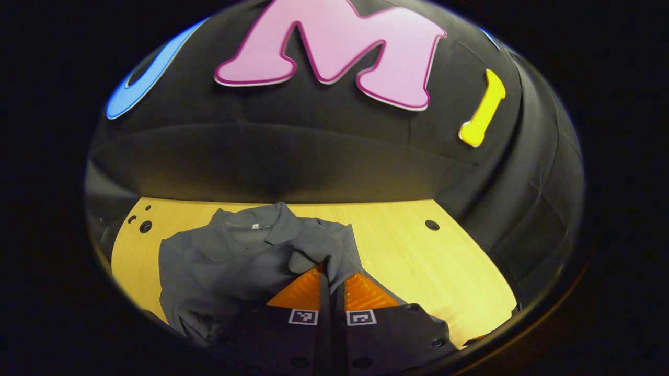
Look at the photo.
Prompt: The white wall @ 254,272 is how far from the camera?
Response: I can't spot any white wall.

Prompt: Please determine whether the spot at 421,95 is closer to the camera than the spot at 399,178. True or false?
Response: True.

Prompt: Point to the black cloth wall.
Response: 313,151

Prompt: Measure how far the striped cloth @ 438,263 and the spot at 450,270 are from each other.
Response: I can't answer that: there isn't a striped cloth in the photo.

